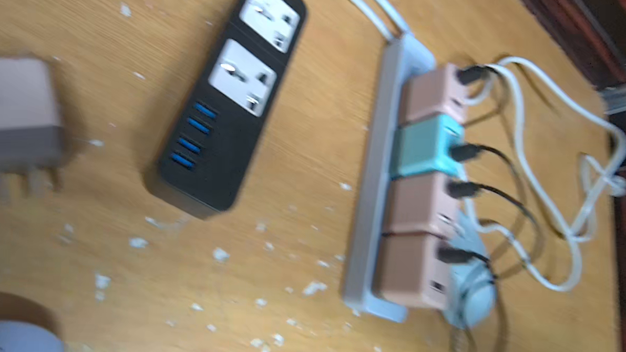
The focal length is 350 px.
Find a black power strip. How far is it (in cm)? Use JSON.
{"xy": [197, 171], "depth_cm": 19.1}
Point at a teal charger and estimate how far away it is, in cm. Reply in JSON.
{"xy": [422, 142], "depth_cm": 25.2}
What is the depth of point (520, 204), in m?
0.413
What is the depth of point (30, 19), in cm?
18.7
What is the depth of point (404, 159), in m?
0.259
